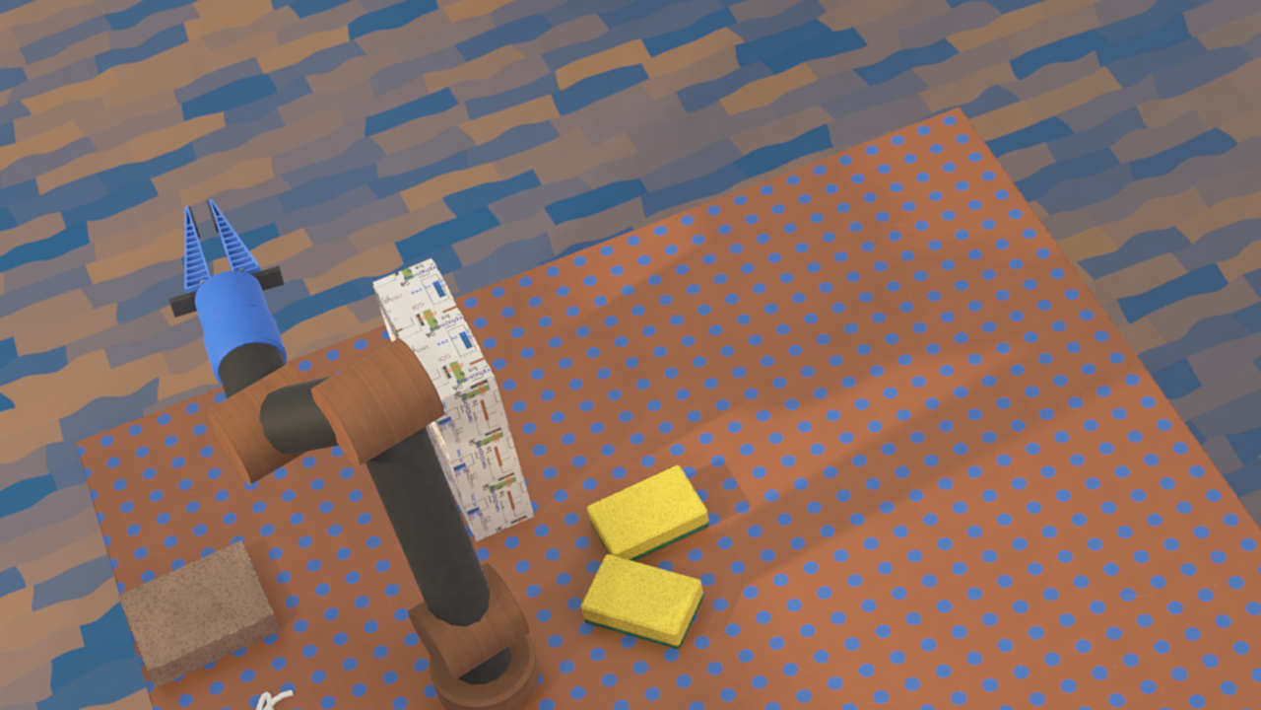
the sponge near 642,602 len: 0.3 ft
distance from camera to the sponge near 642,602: 6.8 ft
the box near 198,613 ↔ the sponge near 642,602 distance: 1.4 ft
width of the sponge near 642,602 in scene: 0.2 ft
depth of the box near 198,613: 7.0 ft
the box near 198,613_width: 0.4 ft
